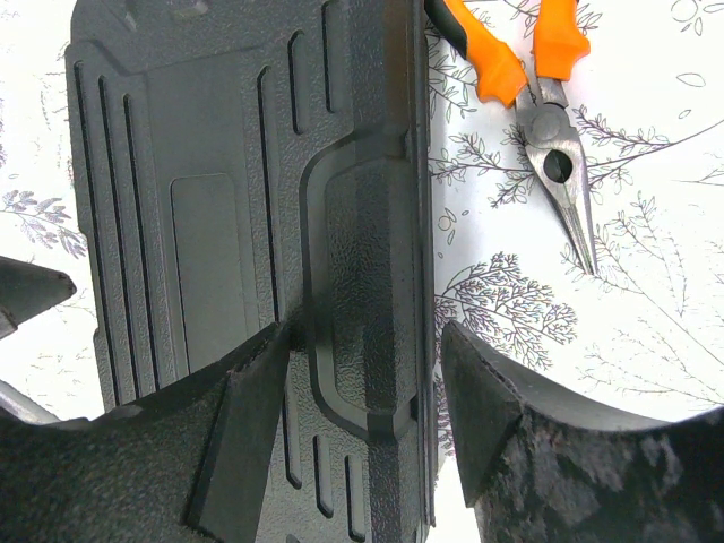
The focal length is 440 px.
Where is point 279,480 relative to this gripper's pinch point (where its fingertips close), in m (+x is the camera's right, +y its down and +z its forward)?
(-0.030, 0.055, 0.010)

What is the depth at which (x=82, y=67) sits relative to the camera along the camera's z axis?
16.9cm

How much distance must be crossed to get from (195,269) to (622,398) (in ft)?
0.56

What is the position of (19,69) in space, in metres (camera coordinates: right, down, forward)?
(-0.220, -0.132, 0.279)

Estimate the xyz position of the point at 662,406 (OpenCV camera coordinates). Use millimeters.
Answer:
(114, 50, 169)

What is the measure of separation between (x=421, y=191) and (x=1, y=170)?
314mm

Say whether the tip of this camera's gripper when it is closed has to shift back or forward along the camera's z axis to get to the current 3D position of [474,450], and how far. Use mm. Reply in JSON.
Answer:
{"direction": "back", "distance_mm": 47}

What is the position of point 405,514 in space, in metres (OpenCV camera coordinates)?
(0.013, 0.079, 0.147)

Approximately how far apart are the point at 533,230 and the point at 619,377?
67 mm

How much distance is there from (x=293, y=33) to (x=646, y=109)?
4.95 inches

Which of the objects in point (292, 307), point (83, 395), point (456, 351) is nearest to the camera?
point (456, 351)

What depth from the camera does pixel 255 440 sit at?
104 mm

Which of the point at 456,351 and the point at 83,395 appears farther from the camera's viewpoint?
the point at 83,395

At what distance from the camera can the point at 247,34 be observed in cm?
13.6

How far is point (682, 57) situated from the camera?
5.95 inches

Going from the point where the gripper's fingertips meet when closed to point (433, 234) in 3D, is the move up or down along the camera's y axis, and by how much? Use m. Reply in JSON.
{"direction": "up", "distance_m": 0.037}

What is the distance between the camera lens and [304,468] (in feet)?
0.50

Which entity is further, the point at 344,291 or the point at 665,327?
the point at 665,327

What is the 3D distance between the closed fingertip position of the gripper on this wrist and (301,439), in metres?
0.04

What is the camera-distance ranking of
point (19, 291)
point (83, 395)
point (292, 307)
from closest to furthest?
point (292, 307)
point (19, 291)
point (83, 395)

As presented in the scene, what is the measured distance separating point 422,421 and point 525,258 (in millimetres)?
78

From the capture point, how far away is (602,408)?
0.245 feet

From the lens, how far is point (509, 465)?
0.251 ft

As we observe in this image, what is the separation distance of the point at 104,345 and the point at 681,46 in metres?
0.25

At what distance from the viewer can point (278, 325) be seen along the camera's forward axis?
139mm

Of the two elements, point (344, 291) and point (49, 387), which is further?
point (49, 387)

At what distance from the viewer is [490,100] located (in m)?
0.17
